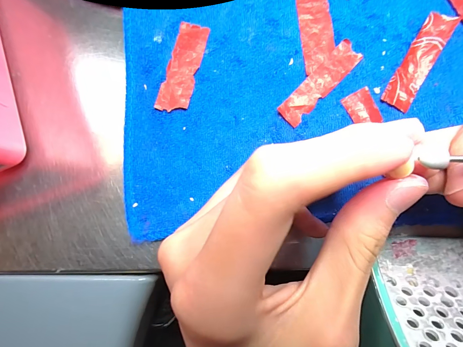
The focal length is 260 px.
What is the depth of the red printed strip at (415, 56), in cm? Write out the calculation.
Opposite edges: (445, 15), (392, 106)
Real span ~ 6.1 cm
Span in the image = sqrt((445 - 392)**2 + (106 - 15)**2) = 105 px
Distance = focal length * real span / span in the image = 260 * 6.1 / 105 = 15.1 cm
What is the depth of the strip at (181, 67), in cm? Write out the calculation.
Opposite edges: (197, 25), (169, 112)
Real span ~ 5.7 cm
Span in the image = sqrt((197 - 169)**2 + (112 - 25)**2) = 91 px
Distance = focal length * real span / span in the image = 260 * 5.7 / 91 = 16.3 cm
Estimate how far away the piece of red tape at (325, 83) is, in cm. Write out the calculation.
Opposite edges: (352, 48), (284, 119)
Real span ~ 5.8 cm
Span in the image = sqrt((352 - 284)**2 + (119 - 48)**2) = 98 px
Distance = focal length * real span / span in the image = 260 * 5.8 / 98 = 15.4 cm
